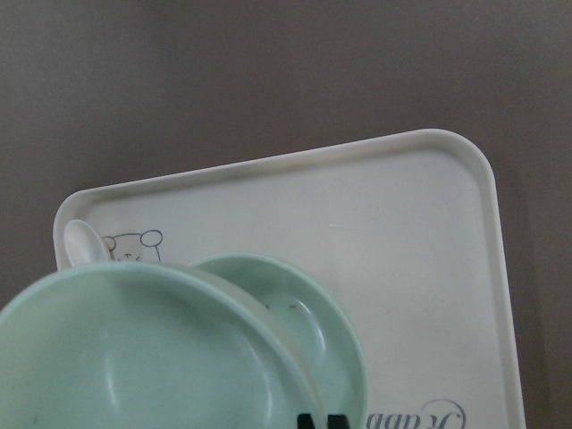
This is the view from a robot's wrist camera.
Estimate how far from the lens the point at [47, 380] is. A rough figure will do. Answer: 7 in
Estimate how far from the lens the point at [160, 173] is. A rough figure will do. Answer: 12 in
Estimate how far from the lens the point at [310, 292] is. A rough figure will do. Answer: 10 in
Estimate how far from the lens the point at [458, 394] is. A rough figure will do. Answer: 9 in
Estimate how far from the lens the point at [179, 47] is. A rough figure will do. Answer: 11 in
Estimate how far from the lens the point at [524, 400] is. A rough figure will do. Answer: 9 in
